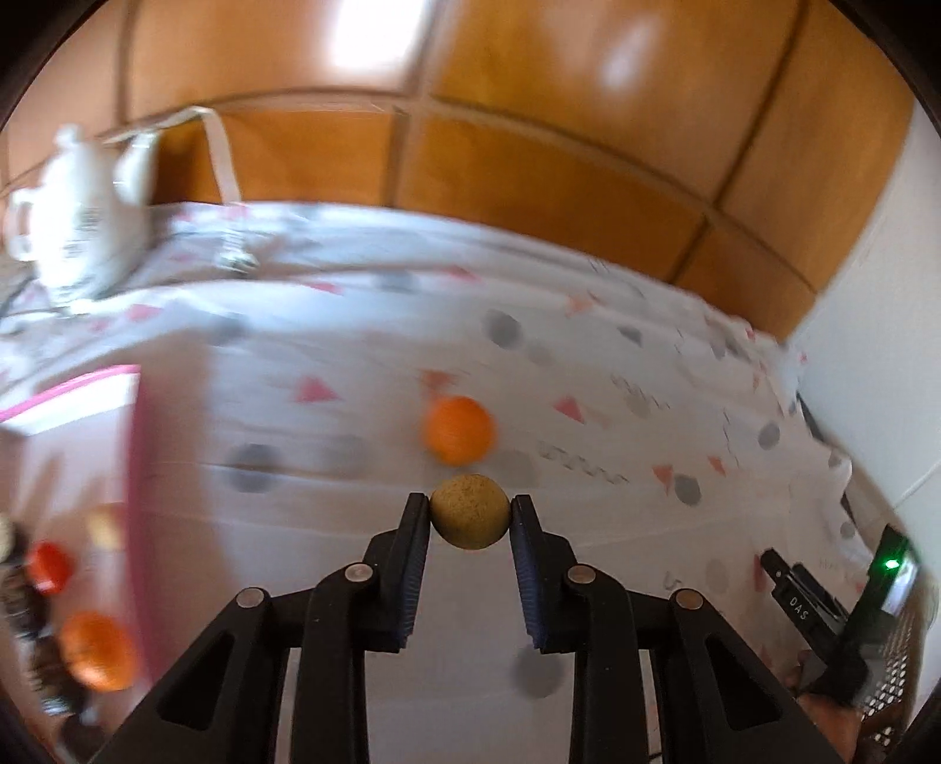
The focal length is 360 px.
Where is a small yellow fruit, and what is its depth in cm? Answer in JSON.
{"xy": [469, 512], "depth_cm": 10.7}
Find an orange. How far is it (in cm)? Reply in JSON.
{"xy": [457, 430], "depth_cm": 18.9}
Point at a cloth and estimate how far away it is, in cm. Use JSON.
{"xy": [588, 375], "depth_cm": 29.9}
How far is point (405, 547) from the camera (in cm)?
8.4
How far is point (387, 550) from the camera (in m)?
0.086
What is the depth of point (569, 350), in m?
0.308
